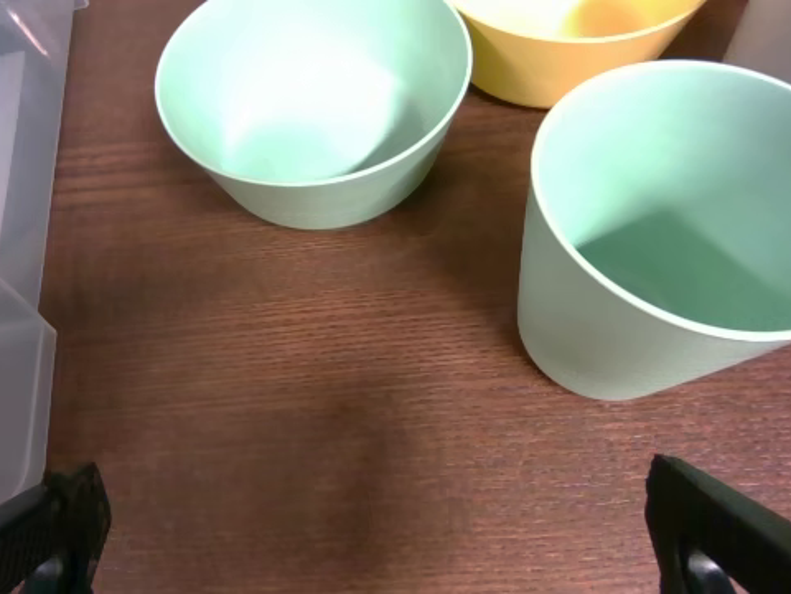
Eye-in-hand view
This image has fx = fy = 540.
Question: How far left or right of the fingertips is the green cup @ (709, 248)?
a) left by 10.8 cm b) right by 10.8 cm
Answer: b)

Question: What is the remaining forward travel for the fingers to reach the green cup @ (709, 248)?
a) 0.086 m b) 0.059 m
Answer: a)

